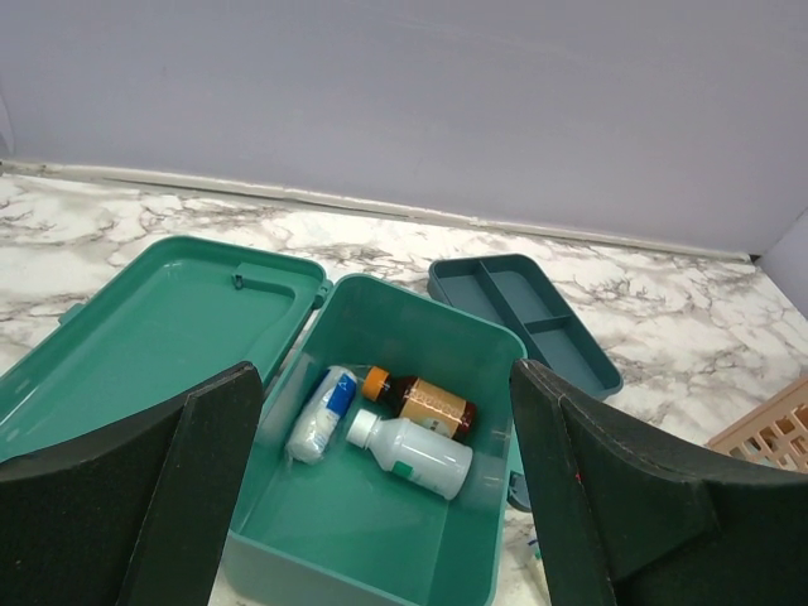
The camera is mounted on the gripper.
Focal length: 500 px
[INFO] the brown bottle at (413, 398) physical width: 3 cm
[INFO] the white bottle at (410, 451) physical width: 4 cm
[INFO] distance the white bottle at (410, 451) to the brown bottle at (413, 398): 5 cm
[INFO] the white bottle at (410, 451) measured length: 10 cm
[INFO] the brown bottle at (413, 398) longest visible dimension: 10 cm
